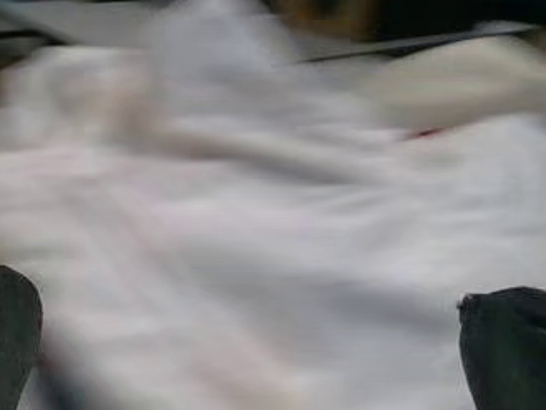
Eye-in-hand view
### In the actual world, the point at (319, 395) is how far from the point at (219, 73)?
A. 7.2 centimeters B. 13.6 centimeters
B

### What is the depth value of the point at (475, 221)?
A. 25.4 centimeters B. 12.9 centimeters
A

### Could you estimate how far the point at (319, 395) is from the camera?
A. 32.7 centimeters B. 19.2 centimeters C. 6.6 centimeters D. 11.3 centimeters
B

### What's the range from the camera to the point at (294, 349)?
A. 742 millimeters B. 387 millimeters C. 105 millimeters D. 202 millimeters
D

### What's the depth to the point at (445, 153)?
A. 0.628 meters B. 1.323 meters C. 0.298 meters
C

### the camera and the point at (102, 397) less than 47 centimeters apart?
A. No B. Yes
B

